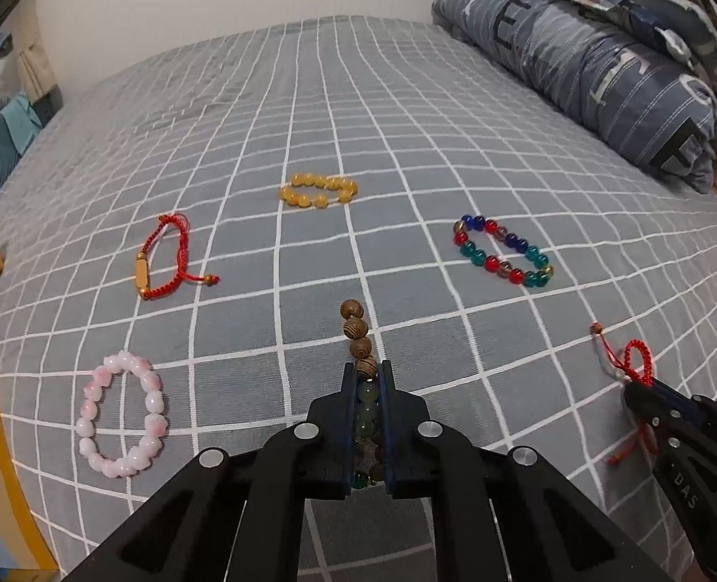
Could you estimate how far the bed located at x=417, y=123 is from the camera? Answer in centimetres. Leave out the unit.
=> 32.5
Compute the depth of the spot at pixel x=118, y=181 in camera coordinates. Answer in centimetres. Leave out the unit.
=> 27.0
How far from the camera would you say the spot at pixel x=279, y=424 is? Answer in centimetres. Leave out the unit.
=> 12.8
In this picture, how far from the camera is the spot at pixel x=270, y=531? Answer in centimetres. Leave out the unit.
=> 4.0
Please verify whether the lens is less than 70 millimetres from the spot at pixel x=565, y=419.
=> Nope.
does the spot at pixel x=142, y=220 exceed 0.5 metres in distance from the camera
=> Nope.
